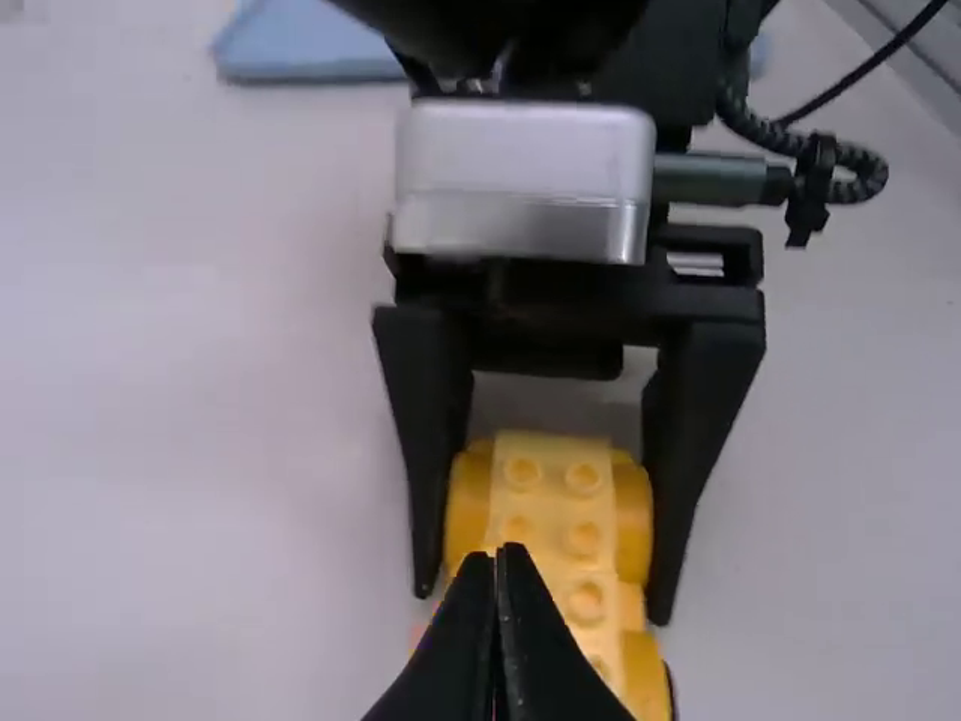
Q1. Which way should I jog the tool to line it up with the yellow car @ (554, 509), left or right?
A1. Right

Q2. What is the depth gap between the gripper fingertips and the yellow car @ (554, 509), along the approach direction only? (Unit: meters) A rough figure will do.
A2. Approximately 0.05 meters

